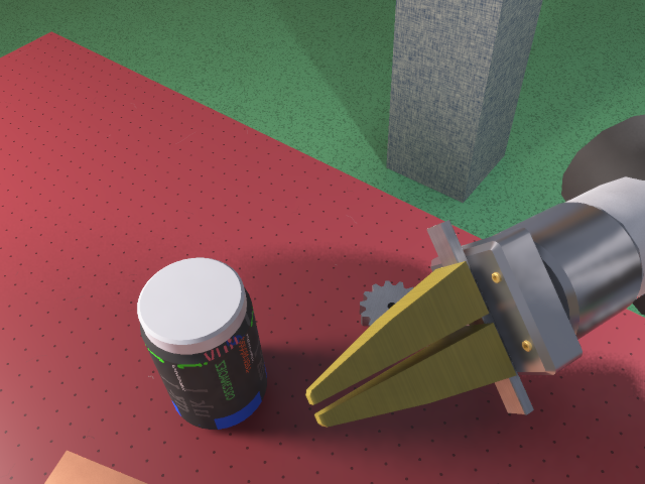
Estimate the distance between the camera and the jar at (204, 342). (in millimeters)
361 millimeters
Estimate the distance between the camera and the surface at (273, 346). (in millimeters)
493 millimeters
Estimate the distance between the camera and the surface at (151, 344). (in millimeters)
378 millimeters
Estimate the distance between the camera and the surface at (214, 391). (in millimeters)
399 millimeters
Estimate the distance between the camera and the surface at (238, 355). (in millimeters)
387 millimeters
Estimate the distance between the camera and the surface at (217, 238). (in millimeters)
575 millimeters
Need the closer of the surface at (402, 233) and the surface at (521, 55) to the camera.
the surface at (402, 233)
How far from the surface at (151, 344) is the jar at (204, 342)? (in millimeters)
41 millimeters
